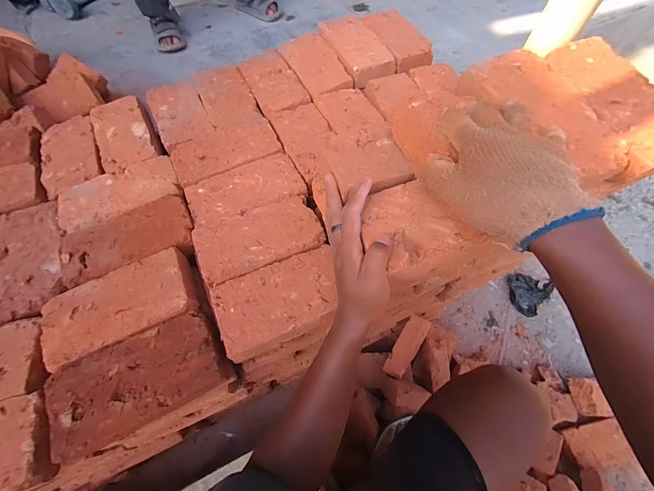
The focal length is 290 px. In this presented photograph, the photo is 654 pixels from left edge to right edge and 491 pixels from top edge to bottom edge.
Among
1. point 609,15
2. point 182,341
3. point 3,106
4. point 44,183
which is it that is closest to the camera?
point 182,341

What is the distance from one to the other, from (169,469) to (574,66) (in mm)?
1274

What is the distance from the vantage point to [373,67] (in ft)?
2.053

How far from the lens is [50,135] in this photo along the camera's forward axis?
56.1 cm

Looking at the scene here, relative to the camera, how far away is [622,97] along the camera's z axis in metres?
0.357

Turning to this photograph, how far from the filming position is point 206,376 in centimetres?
36.4

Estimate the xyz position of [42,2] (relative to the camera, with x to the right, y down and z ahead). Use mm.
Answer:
(-1294, -1104, 1321)

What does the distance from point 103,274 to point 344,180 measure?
1.216 feet

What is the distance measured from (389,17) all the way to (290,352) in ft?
2.599

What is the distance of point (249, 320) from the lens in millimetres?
377

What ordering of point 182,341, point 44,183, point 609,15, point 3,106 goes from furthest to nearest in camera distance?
point 609,15
point 3,106
point 44,183
point 182,341

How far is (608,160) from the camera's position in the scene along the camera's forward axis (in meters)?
0.317

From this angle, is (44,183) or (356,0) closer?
(44,183)

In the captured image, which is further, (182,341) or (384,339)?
(384,339)

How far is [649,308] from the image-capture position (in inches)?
7.99

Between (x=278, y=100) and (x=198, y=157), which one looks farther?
(x=278, y=100)

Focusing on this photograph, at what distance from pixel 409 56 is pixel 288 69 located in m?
0.268

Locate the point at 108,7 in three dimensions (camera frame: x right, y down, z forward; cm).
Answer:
(-99.0, -108.1, 132.1)

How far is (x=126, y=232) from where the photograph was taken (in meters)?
0.458

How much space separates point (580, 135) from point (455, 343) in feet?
2.738

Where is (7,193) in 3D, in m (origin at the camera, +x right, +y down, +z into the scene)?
(-0.548, -0.089, 0.500)

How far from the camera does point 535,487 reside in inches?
28.34

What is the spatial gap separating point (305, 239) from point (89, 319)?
1.012 ft
